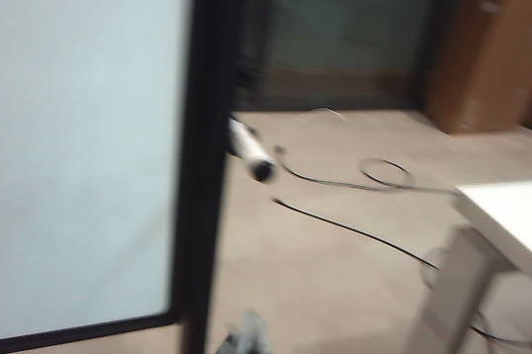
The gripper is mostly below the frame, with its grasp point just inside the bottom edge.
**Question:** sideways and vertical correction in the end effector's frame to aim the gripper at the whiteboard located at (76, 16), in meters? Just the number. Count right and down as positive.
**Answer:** -0.112, -0.021

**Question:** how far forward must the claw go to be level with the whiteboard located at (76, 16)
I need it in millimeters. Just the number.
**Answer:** 197

